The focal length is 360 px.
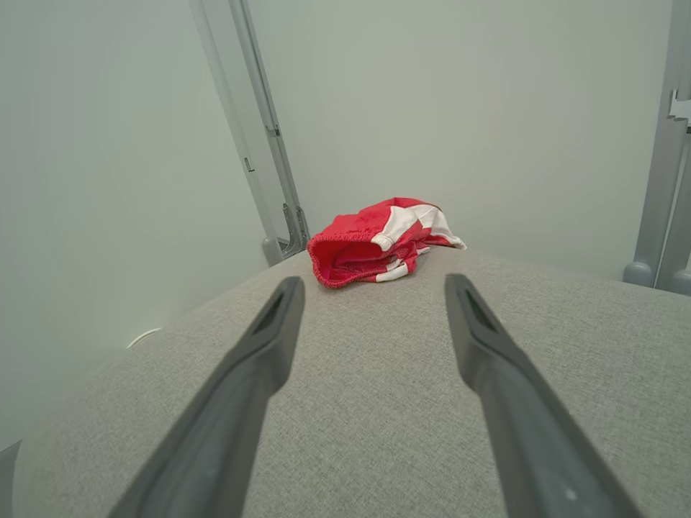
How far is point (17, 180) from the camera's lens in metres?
0.632

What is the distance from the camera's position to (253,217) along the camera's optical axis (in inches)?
37.01

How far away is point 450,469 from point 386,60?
774 mm

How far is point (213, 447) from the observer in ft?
0.206

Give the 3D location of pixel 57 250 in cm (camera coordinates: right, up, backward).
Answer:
(-55.4, 1.7, -69.3)

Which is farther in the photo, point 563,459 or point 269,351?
point 269,351

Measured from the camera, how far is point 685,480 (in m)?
0.165

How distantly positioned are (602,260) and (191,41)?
918mm

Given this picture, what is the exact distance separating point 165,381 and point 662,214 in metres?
0.699

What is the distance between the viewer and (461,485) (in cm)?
19.3

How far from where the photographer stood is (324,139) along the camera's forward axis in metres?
1.009

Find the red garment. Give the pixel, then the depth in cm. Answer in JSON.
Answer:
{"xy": [372, 245], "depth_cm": 39.8}

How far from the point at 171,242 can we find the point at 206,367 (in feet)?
1.851

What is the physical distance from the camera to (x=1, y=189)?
0.621m

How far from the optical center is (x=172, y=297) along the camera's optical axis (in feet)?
2.794

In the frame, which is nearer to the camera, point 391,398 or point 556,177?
point 391,398

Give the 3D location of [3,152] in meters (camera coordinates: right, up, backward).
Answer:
(-0.589, 0.184, -0.610)

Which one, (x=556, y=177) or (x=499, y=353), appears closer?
(x=499, y=353)
